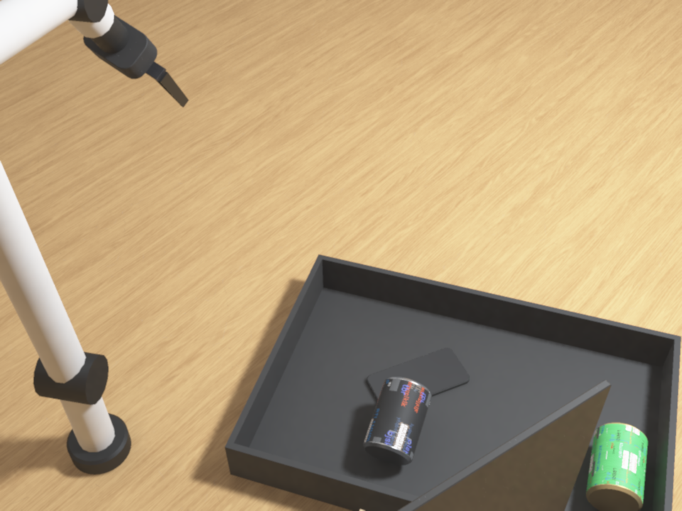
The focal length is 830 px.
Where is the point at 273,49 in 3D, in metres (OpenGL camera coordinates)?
(-0.166, 0.506, -2.035)

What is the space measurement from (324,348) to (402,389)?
21.3 centimetres

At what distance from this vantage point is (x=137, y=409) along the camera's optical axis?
130.0cm

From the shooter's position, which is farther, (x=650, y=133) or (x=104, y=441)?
(x=650, y=133)

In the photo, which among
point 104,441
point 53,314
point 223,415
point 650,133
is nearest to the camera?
point 53,314

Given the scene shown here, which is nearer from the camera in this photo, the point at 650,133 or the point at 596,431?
the point at 596,431

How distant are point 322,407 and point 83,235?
0.609m

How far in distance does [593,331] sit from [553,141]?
1.856ft

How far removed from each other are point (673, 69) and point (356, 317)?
1.073 metres

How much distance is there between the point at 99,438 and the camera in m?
1.190

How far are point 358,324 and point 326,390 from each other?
0.477 ft

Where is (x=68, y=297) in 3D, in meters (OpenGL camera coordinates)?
(-0.483, -0.074, -1.469)

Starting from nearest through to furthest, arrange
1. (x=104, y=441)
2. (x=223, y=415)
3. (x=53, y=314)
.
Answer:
(x=53, y=314) < (x=104, y=441) < (x=223, y=415)

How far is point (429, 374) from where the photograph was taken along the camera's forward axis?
1328 mm

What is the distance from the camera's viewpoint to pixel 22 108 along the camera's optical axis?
187.2 cm

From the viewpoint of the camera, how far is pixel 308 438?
1257 millimetres

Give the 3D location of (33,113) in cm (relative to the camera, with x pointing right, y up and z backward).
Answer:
(-69.1, 31.9, -186.0)

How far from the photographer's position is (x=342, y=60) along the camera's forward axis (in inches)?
78.57

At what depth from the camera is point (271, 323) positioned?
142.1cm

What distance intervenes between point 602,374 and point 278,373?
0.520 meters

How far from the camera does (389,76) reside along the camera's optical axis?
1.946 m

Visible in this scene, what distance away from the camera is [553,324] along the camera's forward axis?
1354mm

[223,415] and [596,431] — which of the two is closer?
[596,431]
